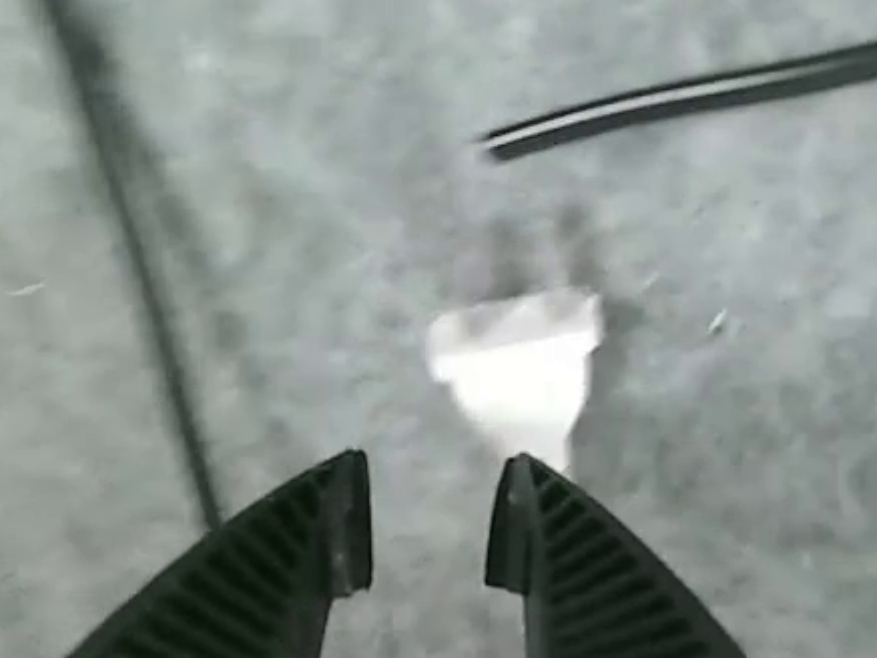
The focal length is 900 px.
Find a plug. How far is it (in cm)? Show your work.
Position in the image: (516, 368)
Edge pixels: (425, 348), (588, 384)
Span in the image = √((588 - 425)² + (384 - 348)²) = 167 px
Actual span ≈ 2.7 cm
Distance from the camera = focal length · actual span / span in the image = 900 · 2.7 / 167 = 14.6 cm
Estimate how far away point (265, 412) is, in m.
0.158
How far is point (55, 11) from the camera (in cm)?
13.0
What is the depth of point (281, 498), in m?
0.115
